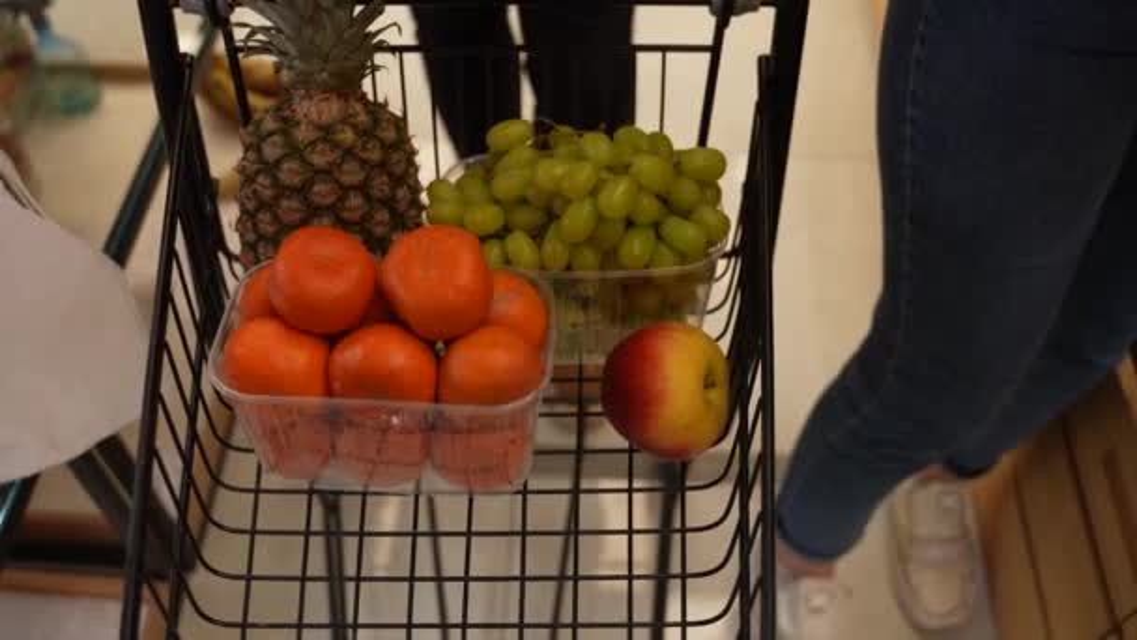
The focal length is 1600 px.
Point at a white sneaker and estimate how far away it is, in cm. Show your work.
Position in the image: (935, 552)
Endpoints: (930, 481), (941, 627)
Size in pixels = √((941 − 930)² + (627 − 481)²) = 146 px
Actual size ≈ 14.8 cm
Depth = focal length × actual size ÷ size in pixels = 1600 × 14.8 ÷ 146 = 162.2 cm
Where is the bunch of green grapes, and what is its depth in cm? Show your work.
Position in the image: (588, 199)
Endpoints: (427, 191), (719, 203)
Size in pixels = √((719 − 427)² + (203 − 191)²) = 292 px
Actual size ≈ 18.6 cm
Depth = focal length × actual size ÷ size in pixels = 1600 × 18.6 ÷ 292 = 101.9 cm
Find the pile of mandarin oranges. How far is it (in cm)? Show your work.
Position in the image: (388, 358)
Endpoints: (227, 339), (541, 373)
Size in pixels = √((541 − 227)² + (373 − 339)²) = 316 px
Actual size ≈ 17.3 cm
Depth = focal length × actual size ÷ size in pixels = 1600 × 17.3 ÷ 316 = 87.6 cm
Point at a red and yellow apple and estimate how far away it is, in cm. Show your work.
Position in the image: (666, 390)
Endpoints: (647, 326), (689, 459)
Size in pixels = √((689 − 647)² + (459 − 326)²) = 139 px
Actual size ≈ 8.4 cm
Depth = focal length × actual size ÷ size in pixels = 1600 × 8.4 ÷ 139 = 96.7 cm
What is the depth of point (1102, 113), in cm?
98.7
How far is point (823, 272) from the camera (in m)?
1.919
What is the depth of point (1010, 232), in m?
1.045
